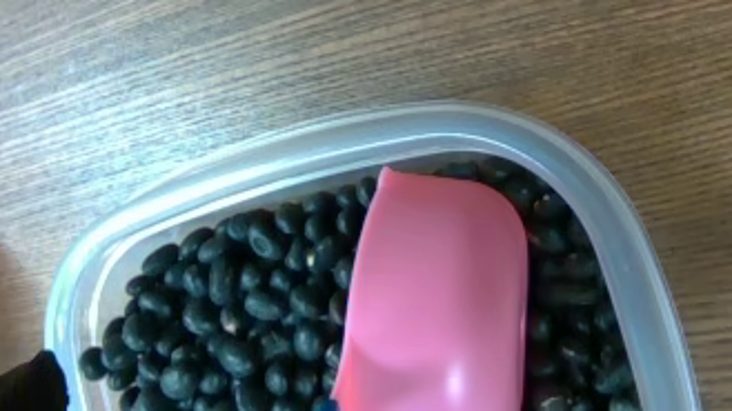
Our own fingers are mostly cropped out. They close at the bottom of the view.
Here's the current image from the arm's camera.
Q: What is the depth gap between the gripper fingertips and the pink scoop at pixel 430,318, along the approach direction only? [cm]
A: 5.5cm ahead.
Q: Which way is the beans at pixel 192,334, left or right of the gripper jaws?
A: I'm going with left.
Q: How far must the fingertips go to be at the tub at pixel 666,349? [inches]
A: It's 2.8in.
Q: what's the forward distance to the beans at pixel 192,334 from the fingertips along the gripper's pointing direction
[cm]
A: 8.5cm or so.
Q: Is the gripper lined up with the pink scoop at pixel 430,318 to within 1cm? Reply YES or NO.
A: NO
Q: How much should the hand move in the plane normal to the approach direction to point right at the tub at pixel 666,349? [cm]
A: Go 5.0cm to the right and 2.8cm down.
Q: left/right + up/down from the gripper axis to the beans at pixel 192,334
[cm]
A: Shift 6.2cm to the left and 6.1cm down.
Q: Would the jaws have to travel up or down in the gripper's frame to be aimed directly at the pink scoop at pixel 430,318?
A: It's down.
